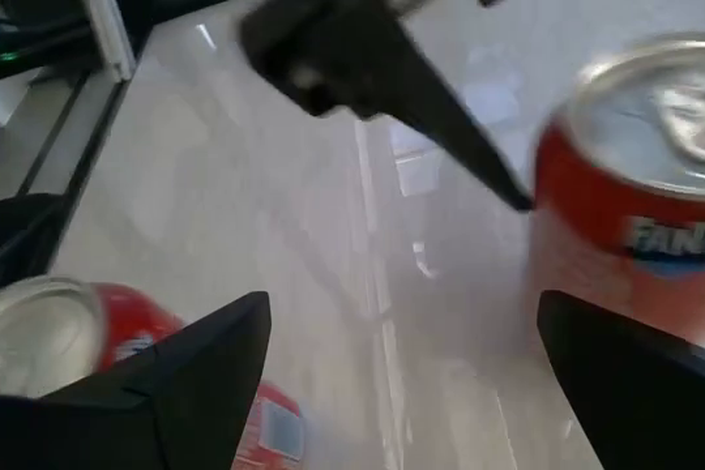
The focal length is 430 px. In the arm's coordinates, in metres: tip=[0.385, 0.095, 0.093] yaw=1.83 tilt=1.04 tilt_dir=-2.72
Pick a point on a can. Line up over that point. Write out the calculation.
Can: pixel (656, 226)
Going straight down, the gripper lands at: (455, 411)
Gap right in the image ≈ 0.059 m
Gap up in the image ≈ 0.008 m
Image right, in the arm's axes = (cos(yaw), sin(yaw)) = (cos(1.83), sin(1.83)) = (-0.256, 0.967)
Image up, in the arm's axes = (-sin(yaw), cos(yaw)) = (-0.967, -0.256)
Move = gap right * image right + gap up * image up = 0.059 * (-0.256, 0.967) + 0.008 * (-0.967, -0.256) = (-0.023, 0.055) m
New position = tip + move = (0.385, 0.095) + (-0.023, 0.055) = (0.362, 0.150) m
Distance to move = sqrt((-0.023)^2 + 0.055^2) = 0.060 m
Lined up before the move (within 0.02 m)? 0.060 >= 0.02, so no
